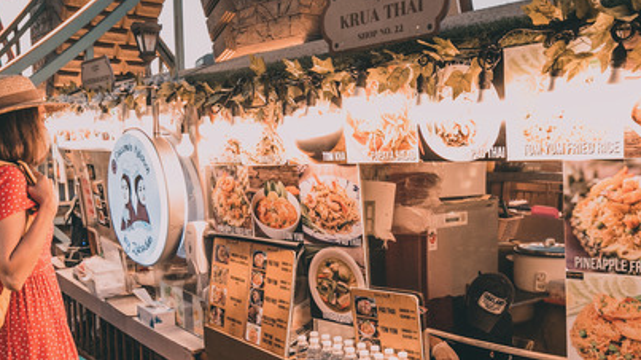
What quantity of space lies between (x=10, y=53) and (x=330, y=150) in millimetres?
12570

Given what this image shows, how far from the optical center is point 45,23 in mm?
11452

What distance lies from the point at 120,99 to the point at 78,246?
2624mm

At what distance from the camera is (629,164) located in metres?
2.13

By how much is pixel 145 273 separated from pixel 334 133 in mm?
2950

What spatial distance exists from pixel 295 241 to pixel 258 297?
0.44 metres

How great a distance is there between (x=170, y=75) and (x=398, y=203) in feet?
7.45

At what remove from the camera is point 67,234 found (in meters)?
7.78

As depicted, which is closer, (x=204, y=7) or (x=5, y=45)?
(x=204, y=7)

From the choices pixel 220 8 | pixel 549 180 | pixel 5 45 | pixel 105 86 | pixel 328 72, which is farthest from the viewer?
pixel 5 45

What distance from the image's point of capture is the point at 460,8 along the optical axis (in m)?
2.77

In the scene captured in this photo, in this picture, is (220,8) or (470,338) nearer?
(470,338)

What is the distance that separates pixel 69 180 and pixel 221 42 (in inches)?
118

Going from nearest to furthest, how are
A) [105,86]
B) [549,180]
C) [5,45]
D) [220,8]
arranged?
[105,86] < [220,8] < [549,180] < [5,45]

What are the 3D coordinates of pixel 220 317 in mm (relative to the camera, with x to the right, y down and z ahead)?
(-687, 938, 3777)

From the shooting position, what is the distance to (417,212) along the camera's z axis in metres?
3.43

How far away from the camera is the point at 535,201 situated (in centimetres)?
1094

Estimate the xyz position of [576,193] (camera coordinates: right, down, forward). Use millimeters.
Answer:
(997, 56, 2257)

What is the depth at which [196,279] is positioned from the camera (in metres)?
4.36

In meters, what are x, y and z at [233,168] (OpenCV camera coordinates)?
(-0.60, -0.08, 3.79)

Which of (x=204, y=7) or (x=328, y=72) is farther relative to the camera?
(x=204, y=7)

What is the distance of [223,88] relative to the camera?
12.4 ft

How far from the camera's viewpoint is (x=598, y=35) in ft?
6.63
